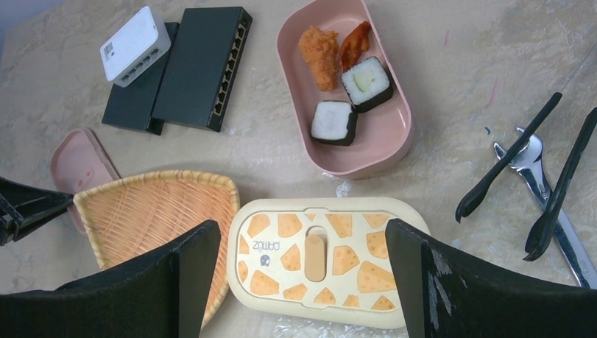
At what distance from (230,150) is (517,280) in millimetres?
357

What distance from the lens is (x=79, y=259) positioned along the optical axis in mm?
480

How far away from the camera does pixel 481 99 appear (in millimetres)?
287

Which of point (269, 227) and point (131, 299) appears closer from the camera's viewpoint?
point (131, 299)

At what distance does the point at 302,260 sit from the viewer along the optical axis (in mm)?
280

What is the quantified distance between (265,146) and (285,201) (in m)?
0.10

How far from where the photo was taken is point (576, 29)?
0.27 meters

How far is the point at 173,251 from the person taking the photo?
0.321ft

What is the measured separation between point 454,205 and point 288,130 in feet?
0.62

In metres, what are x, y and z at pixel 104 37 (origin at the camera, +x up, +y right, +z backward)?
(0.227, -0.337, -0.561)

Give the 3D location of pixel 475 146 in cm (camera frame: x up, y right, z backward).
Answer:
(2.0, 15.9, -28.2)

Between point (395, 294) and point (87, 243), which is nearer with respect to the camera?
point (395, 294)

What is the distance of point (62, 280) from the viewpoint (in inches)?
19.29

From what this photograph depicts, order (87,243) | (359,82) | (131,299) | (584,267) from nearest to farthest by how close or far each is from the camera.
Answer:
(131,299) → (584,267) → (359,82) → (87,243)

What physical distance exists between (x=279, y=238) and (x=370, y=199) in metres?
0.09

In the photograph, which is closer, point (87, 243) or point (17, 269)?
point (87, 243)

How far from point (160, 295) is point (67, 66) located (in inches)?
26.63

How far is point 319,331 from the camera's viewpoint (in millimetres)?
310

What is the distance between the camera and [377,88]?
30.1cm

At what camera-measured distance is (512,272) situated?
81 millimetres

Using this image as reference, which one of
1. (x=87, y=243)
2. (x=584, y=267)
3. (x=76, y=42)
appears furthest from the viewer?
(x=76, y=42)

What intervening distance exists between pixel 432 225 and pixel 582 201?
114 millimetres

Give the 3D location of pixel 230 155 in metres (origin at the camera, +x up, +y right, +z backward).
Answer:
(0.017, -0.083, -0.397)
